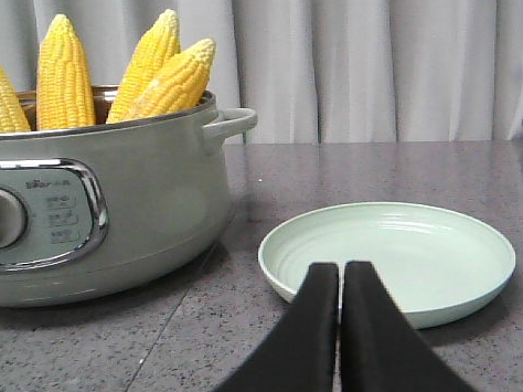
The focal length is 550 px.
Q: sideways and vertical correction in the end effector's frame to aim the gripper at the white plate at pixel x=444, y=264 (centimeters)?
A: right: 8.5, down: 16.3
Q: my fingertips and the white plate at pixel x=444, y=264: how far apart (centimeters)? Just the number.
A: 33.7
